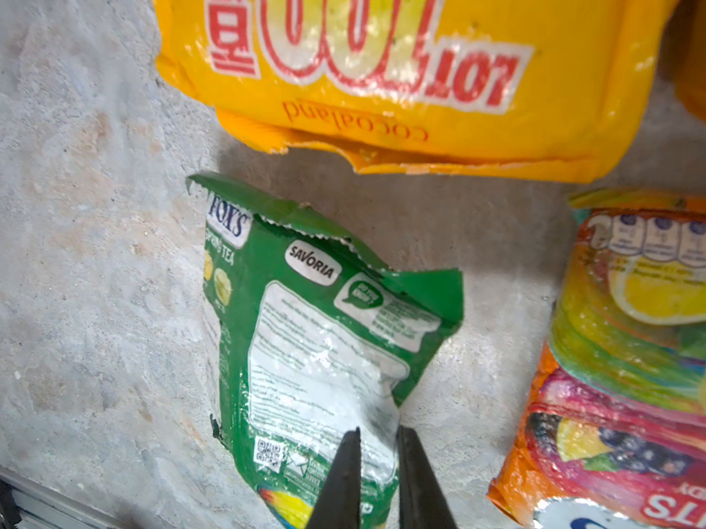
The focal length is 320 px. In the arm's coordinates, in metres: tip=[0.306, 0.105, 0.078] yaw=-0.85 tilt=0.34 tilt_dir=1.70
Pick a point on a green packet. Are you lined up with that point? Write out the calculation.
Green packet: at (326, 328)
Spot straight below the gripper: (377, 440)
Gap right in the picture ≈ -0.018 m
Gap up in the picture ≈ 0.029 m
Picture right, in the arm's axes = (cos(yaw), sin(yaw)) = (cos(-0.85), sin(-0.85)) = (0.660, -0.751)
Picture up, in the arm's axes = (-sin(yaw), cos(yaw)) = (0.751, 0.660)
Move = gap right × picture right + gap up × picture up = -0.018 × (0.660, -0.751) + 0.029 × (0.751, 0.660) = (0.010, 0.033) m
New position = tip + move = (0.306, 0.105) + (0.010, 0.033) = (0.316, 0.138) m
Length of the move = √(0.010² + 0.033²) = 0.034 m
Lined up (within 0.02 m)? 0.034 ≥ 0.02, so no
